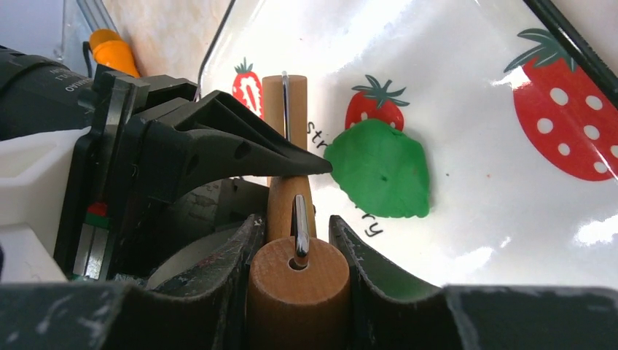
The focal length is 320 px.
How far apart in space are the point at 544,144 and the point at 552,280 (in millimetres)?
79

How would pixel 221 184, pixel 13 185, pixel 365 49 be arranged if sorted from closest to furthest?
pixel 13 185
pixel 221 184
pixel 365 49

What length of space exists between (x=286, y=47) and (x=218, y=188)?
147 millimetres

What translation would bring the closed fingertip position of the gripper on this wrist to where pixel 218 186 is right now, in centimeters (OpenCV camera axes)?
(-4.6, -1.5, 2.7)

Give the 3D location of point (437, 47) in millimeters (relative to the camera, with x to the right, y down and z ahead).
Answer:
(76, -77, 185)

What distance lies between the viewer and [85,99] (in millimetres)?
107

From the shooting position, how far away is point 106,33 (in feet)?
1.42

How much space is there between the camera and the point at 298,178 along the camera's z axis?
17.3cm

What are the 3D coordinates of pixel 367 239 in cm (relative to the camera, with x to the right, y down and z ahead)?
(4.8, 5.1, 25.7)

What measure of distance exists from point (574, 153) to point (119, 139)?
200 mm

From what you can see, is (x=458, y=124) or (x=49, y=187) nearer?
(x=49, y=187)

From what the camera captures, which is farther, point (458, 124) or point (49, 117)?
point (458, 124)

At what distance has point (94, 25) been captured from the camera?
0.52 m

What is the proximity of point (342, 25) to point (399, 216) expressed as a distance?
142mm

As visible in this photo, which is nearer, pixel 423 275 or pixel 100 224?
pixel 100 224

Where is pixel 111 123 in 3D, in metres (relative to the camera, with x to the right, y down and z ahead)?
(-0.056, -0.015, 0.089)

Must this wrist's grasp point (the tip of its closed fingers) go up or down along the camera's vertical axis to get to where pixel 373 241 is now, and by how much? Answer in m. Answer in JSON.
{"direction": "down", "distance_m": 0.031}

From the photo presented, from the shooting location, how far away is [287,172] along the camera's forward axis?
164 millimetres

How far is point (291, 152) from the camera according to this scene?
17.8cm

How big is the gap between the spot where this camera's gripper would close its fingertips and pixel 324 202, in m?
0.13

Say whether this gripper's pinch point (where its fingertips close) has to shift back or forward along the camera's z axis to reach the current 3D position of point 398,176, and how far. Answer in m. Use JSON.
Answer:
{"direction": "forward", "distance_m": 0.071}

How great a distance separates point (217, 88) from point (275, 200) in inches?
8.77

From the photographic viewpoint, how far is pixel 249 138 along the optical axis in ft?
0.54

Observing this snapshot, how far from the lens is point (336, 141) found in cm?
25.1

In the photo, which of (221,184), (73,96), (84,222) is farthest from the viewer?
(221,184)

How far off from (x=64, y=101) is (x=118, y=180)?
0.05 metres

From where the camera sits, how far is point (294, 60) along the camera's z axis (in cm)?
25.9
